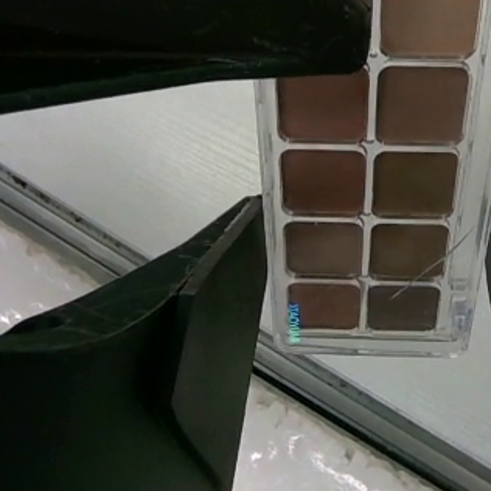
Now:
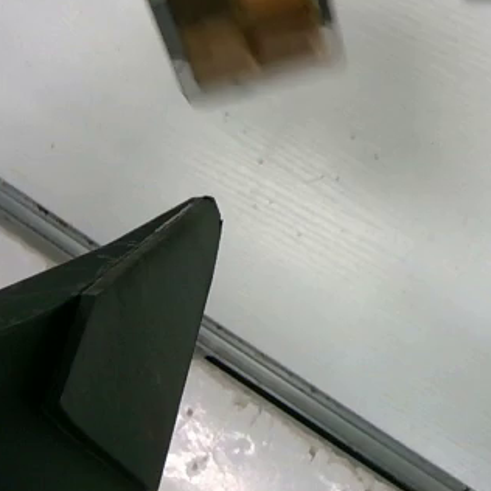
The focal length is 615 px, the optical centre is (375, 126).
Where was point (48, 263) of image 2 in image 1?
[29, 244]
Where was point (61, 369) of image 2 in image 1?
on the gripper
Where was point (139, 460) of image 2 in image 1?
on the gripper
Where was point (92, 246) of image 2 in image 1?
[83, 223]
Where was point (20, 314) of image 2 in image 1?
on the gripper
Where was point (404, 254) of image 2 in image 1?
hidden
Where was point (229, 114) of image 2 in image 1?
hidden
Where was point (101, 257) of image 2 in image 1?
on the gripper
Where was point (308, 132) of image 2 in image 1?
hidden
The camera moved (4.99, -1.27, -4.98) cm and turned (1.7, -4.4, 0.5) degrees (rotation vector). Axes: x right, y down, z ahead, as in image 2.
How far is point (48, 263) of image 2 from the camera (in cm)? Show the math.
Match in image 1: (29, 244)
Lens distortion: small
Corrected for the turn = (29, 244) rotated by (-1.7, 4.4, -0.5) degrees = (88, 261)
Disparity in x = 88 - 48 = 40 px
Pixels from centre = 88 - 375 = -287 px
Depth = (focal length × move right - pixels from centre × move ahead) / disparity = (615 × 4.99 - (-287) × (-4.98)) / 40 = (3068.85 - 1429.26) / 40 = 1639.59 / 40 = 41.0 cm
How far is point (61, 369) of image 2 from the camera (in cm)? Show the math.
Match in image 1: it moves with the camera, so can't triangulate
Depth by eye ≈ 7.8 cm
